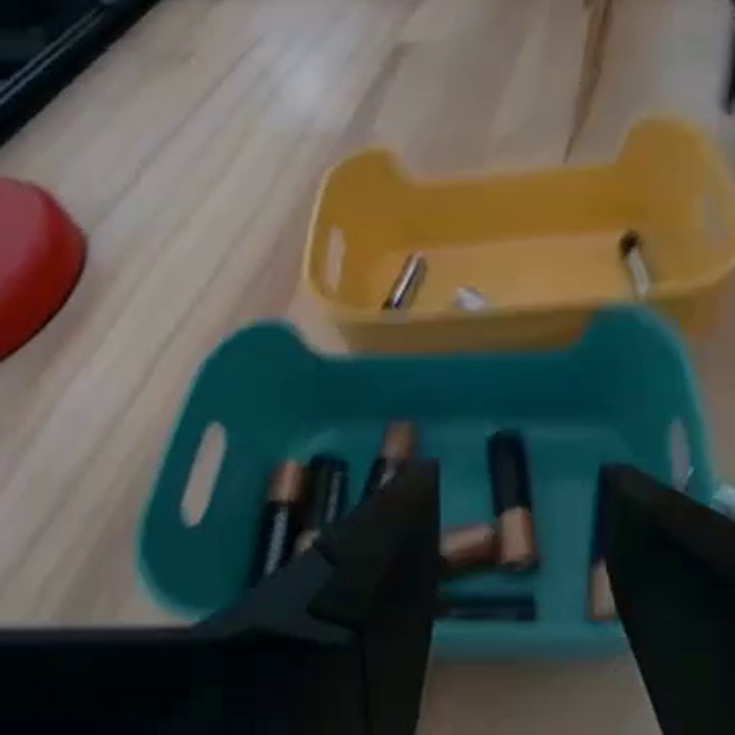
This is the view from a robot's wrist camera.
Prompt: Reading the photo left to right like a line of English text, do you come to the teal bin @ (595, 399) after or before the photo's centre?
Response: after

Prompt: Scanning sideways across the image, starting from which edge, left or right, would the yellow tray @ (513, 233) turn up sooner?
Response: right

Prompt: Viewed in portrait after a clockwise quarter-turn, does the teal bin @ (595, 399) lie toward the bottom or top?
Response: bottom

